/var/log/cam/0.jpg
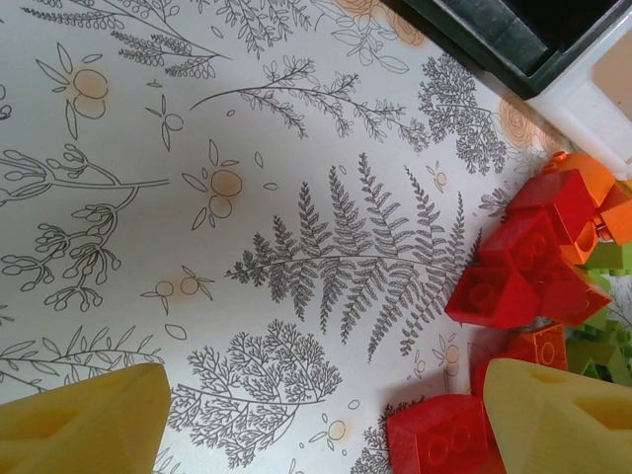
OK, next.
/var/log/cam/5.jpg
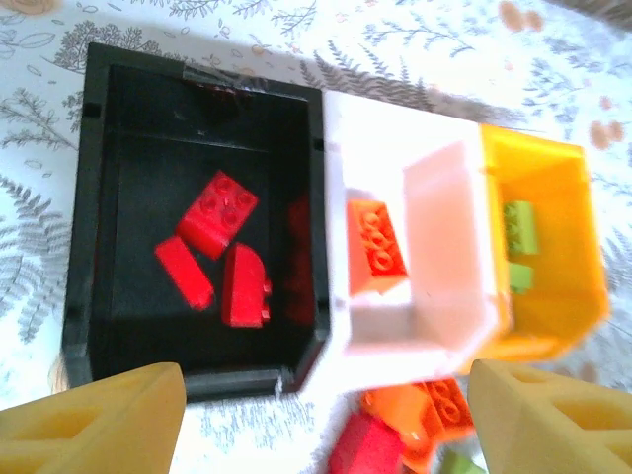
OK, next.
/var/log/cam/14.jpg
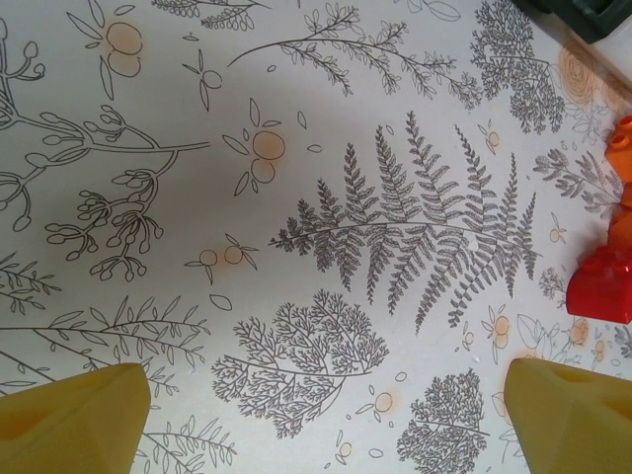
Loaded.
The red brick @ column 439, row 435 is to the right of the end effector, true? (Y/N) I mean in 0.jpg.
Y

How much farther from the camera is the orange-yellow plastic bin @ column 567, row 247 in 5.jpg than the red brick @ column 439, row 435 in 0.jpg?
5.6 inches

